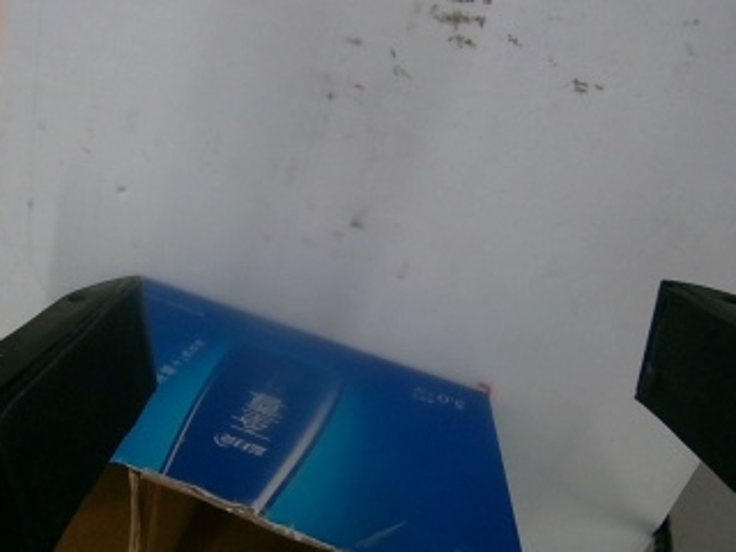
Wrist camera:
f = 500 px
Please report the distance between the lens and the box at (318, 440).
0.229 meters
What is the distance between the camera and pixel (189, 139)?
0.301 meters
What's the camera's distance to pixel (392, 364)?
0.323 meters
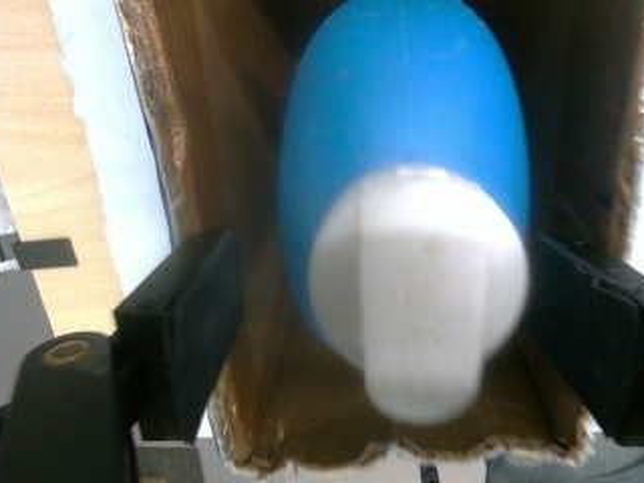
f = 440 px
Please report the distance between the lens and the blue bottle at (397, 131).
0.070 meters
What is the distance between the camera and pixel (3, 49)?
0.268 meters
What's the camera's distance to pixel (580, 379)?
0.077 meters
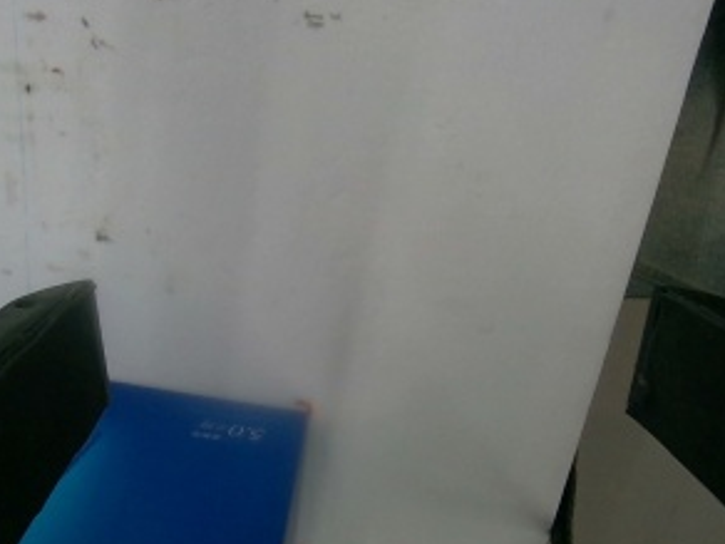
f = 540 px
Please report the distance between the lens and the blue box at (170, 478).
0.217 meters
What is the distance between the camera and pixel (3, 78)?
0.236 meters
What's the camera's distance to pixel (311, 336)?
0.272 meters
